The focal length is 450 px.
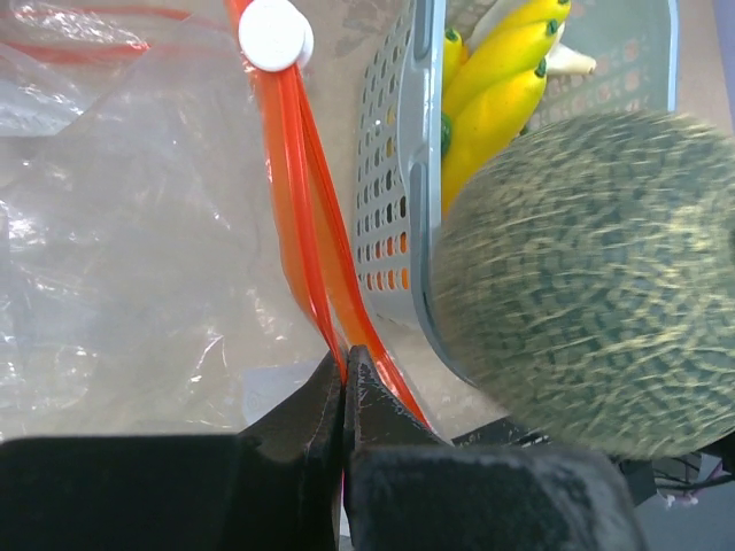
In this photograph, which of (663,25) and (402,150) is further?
(663,25)

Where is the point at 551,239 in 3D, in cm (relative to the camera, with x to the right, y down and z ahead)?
(6.3, -1.4, 15.7)

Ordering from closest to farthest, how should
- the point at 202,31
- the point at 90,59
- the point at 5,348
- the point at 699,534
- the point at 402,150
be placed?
the point at 402,150, the point at 5,348, the point at 90,59, the point at 202,31, the point at 699,534

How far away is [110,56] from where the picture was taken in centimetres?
31.8

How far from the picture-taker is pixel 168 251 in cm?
32.9

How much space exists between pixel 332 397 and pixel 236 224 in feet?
0.917

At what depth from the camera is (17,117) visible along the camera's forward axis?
29.5cm

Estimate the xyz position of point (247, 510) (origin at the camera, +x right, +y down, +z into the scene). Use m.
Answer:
(-0.011, 0.020, 0.038)

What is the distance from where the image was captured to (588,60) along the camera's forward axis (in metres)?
0.349

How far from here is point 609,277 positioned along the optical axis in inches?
5.72

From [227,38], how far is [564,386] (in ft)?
1.154

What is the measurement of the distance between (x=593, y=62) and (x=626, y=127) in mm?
226

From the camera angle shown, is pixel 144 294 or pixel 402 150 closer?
pixel 402 150

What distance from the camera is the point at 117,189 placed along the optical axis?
317mm

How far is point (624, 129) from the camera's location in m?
0.169

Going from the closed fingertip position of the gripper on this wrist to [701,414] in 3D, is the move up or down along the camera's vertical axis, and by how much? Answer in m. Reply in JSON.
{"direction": "down", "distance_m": 0.021}

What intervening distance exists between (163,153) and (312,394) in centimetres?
29.7

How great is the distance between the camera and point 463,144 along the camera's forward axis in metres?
0.270

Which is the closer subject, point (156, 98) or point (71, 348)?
point (71, 348)

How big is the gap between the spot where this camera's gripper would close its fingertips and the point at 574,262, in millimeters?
83

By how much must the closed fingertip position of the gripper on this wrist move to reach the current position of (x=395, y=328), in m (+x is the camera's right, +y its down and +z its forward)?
(0.028, 0.019, 0.253)

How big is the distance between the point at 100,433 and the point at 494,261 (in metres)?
0.296

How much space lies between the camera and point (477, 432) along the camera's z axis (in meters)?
0.432

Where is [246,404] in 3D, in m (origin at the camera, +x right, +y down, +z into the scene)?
(-0.099, 0.098, 0.347)

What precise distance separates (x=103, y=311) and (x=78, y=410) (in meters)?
0.069

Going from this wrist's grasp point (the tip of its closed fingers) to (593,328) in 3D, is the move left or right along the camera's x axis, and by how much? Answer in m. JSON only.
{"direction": "right", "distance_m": 0.081}

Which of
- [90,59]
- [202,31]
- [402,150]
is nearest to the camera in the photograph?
[402,150]
